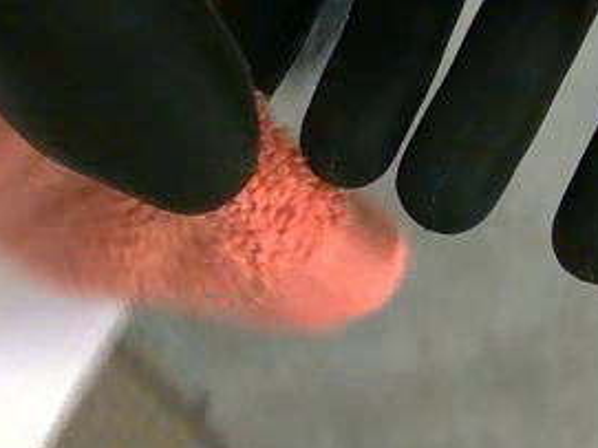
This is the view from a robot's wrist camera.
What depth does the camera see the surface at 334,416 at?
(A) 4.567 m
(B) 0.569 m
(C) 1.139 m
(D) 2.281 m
C
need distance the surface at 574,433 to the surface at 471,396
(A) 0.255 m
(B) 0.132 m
B
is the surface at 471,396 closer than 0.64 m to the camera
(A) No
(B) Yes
A
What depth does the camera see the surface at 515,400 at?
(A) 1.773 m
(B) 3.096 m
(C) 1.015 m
C
